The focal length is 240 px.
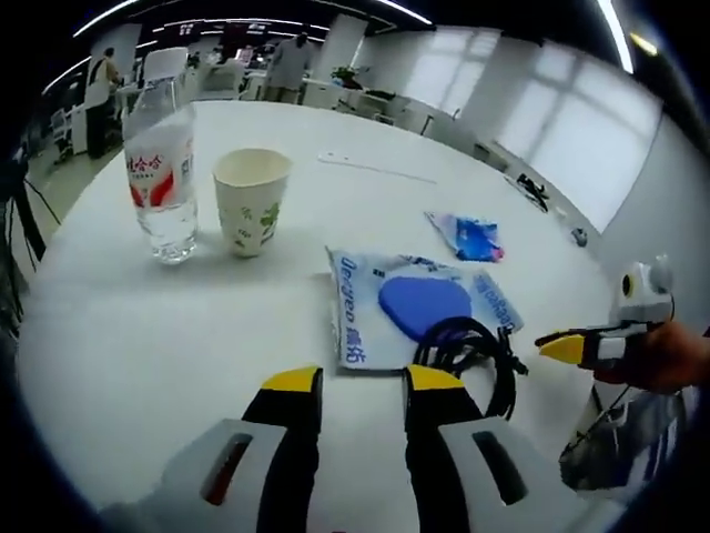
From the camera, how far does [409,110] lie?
2.619 meters

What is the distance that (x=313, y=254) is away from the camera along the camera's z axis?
9.26 inches

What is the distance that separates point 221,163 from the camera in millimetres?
159

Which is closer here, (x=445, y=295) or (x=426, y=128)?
(x=445, y=295)

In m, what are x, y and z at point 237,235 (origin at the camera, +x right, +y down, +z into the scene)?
(-0.106, -0.025, 0.180)

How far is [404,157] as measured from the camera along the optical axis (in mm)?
596

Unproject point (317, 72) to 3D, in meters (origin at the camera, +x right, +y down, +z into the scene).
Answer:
(-0.966, -4.149, 3.753)

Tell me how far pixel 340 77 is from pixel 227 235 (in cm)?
359.5

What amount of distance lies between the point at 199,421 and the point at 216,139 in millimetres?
489

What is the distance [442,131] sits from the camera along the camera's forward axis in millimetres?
1446

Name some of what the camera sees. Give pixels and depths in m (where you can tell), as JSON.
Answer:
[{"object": "wipes pack", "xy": [411, 301], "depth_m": 0.218}, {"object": "black cable", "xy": [472, 353]}]

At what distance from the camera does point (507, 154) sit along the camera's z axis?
2.189 meters

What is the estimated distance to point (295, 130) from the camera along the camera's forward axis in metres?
0.505

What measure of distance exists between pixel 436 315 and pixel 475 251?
0.185 meters

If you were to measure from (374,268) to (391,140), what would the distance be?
63.3 centimetres

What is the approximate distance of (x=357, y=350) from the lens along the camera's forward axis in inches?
6.63

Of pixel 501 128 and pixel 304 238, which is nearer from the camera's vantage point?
pixel 304 238

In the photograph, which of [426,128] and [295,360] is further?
[426,128]
